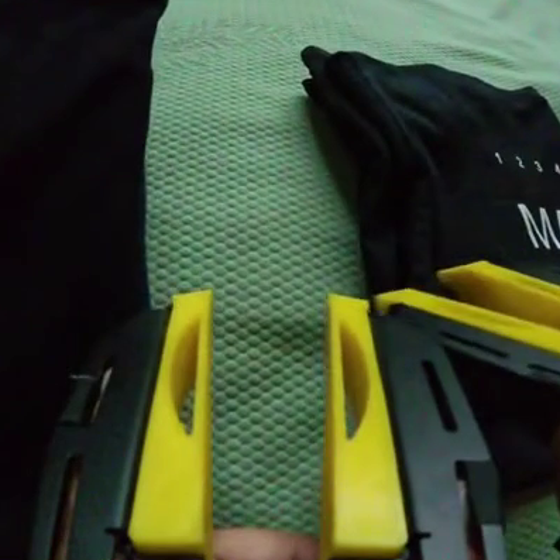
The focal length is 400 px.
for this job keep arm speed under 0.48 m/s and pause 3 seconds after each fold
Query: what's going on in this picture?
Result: yellow-tipped gripper jaws are held open over a green textured cloth, with dark fabric on the left and a folded black garment on the right.
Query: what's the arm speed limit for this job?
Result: the arm speed has to stay under 0.48 m/s.
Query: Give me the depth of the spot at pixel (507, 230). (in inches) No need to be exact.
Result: around 9in
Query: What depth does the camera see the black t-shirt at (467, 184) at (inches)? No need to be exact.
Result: around 9in
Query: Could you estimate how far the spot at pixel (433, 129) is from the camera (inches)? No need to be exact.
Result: around 9in
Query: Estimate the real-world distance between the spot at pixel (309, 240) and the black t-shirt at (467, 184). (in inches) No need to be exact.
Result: around 5in
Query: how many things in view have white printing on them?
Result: just one has white printing.
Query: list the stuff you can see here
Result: black fabric items, green textured cloth, yellow and black grippers
